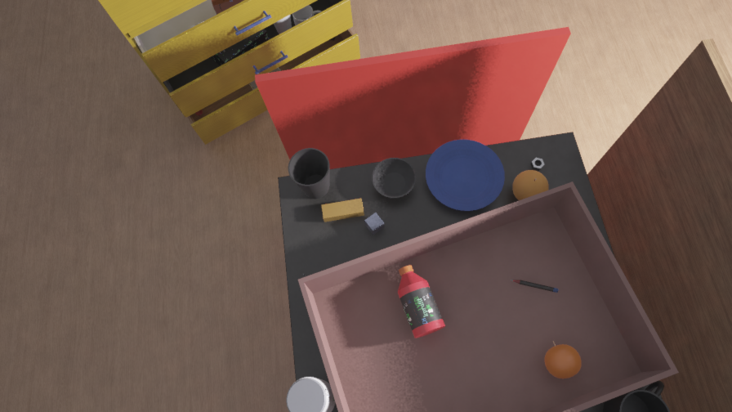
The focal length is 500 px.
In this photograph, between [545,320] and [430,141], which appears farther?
[430,141]

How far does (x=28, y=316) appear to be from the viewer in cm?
178.3

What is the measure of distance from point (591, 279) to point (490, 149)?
0.367 meters

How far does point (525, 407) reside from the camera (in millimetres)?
1006

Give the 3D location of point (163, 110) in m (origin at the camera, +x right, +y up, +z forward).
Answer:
(-0.827, 0.389, 2.060)

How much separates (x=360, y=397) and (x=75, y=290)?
1295 millimetres

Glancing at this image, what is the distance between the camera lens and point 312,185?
1.090 metres

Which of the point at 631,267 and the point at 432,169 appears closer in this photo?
the point at 432,169

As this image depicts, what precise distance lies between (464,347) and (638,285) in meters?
0.593

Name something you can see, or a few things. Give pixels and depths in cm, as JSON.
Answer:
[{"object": "block", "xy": [342, 209], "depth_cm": 115.3}, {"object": "pen", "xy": [536, 285], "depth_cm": 108.1}, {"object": "bowl", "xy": [394, 177], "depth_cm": 119.8}, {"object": "cube", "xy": [374, 223], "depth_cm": 113.0}]

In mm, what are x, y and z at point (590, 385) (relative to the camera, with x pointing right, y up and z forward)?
(451, -361, 1014)

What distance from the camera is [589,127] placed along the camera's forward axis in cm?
192.8

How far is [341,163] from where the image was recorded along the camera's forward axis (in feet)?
5.360

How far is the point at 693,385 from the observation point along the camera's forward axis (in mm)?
1158

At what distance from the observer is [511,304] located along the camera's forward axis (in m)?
1.079

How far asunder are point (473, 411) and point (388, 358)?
0.197 m

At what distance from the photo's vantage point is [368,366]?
41.32 inches

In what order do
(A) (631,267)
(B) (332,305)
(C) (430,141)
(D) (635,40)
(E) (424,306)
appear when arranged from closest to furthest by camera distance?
(E) (424,306) < (B) (332,305) < (A) (631,267) < (C) (430,141) < (D) (635,40)
